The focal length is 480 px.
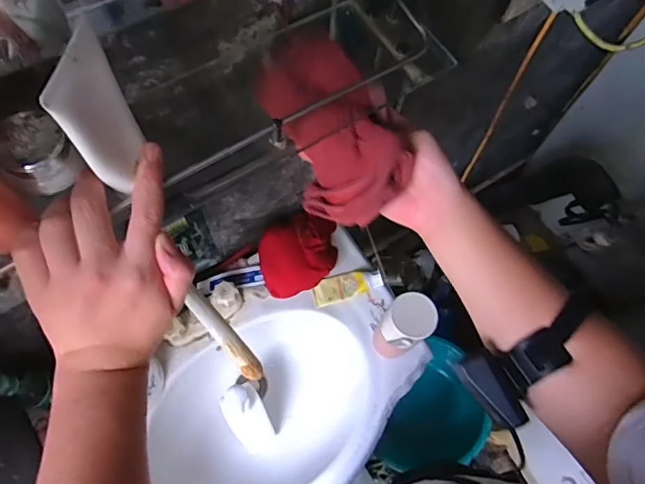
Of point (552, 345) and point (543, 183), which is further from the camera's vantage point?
point (543, 183)

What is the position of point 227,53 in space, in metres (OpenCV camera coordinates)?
(-0.091, -0.182, 0.460)

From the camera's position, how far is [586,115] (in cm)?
127.3

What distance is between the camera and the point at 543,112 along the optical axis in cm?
121.9

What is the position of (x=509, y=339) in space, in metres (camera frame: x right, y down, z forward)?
(0.167, 0.086, 0.425)

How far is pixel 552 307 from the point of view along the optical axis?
0.41 meters

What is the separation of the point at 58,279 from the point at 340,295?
552 mm

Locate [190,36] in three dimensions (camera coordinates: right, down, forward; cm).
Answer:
(-11.7, -18.3, 42.5)

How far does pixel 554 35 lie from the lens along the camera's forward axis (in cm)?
91.4

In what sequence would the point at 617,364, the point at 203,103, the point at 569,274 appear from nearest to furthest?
the point at 617,364 < the point at 203,103 < the point at 569,274

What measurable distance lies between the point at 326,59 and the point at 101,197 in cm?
23.8

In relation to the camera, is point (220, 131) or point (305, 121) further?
point (220, 131)

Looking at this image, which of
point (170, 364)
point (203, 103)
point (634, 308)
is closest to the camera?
point (203, 103)

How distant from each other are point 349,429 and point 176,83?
589 millimetres

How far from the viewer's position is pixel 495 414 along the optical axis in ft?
1.35

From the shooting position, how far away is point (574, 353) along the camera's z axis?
1.299 ft

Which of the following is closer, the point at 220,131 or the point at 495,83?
the point at 220,131

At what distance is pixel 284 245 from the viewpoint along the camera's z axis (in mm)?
781

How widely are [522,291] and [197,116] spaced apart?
14.22 inches

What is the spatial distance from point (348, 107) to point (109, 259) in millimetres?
239

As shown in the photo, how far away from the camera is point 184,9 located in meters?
0.40

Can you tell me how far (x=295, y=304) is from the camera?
832 mm

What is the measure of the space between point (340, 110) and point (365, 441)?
540 millimetres
